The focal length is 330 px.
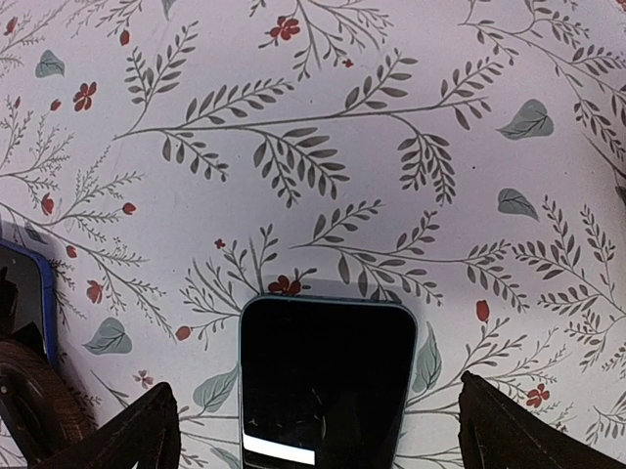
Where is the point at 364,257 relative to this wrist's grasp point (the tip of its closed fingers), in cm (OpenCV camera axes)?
(1.8, -4.2, 3.7)

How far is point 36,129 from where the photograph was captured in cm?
13.7

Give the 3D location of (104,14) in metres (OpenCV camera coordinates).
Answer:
(-0.117, -0.121, 0.132)

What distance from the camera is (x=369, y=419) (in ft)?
0.421

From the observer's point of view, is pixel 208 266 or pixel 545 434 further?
pixel 208 266

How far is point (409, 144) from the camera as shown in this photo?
5.00 inches

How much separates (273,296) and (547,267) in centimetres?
12.2

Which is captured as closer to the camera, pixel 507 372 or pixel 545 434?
pixel 545 434

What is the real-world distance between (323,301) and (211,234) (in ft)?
0.173

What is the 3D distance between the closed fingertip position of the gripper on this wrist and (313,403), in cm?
4.0

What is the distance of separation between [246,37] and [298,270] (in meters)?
0.104

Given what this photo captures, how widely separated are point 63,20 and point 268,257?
0.635ft

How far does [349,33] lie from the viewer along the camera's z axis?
0.126 metres

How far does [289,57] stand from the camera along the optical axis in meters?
0.128

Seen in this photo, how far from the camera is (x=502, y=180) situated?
12.5 cm

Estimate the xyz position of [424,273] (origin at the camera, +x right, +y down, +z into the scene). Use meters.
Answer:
(0.044, 0.016, 0.129)

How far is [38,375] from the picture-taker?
0.123 meters

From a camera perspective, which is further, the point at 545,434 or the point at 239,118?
the point at 239,118

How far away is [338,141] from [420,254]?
5.6 cm

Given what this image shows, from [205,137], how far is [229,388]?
0.364 feet

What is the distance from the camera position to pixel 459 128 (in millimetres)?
125

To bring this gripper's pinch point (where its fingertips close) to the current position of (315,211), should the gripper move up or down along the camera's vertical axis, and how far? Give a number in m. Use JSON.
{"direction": "up", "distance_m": 0.060}

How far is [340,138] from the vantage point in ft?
0.421

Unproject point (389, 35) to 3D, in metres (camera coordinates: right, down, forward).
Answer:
(0.033, -0.085, 0.125)

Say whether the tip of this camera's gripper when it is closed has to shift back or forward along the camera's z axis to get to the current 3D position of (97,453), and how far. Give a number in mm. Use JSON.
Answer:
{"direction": "back", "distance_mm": 41}
